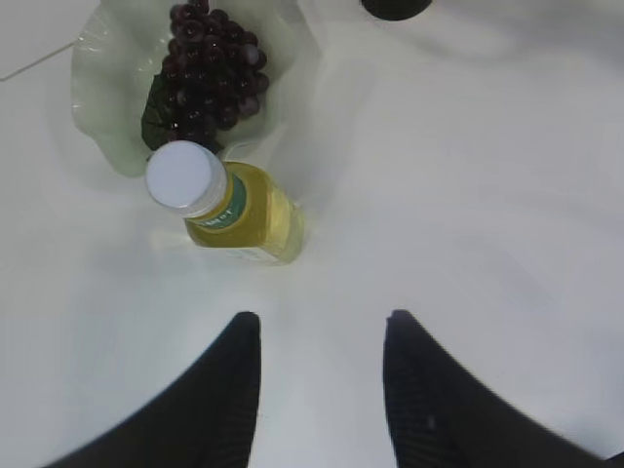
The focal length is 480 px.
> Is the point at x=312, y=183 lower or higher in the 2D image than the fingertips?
higher
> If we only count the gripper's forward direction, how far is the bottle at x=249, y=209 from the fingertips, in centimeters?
~19.6 centimeters
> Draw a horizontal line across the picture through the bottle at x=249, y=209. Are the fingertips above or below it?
below
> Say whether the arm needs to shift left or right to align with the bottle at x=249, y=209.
left
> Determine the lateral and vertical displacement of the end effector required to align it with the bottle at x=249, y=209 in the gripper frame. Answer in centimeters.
4.5 centimeters to the left, then 3.5 centimeters down
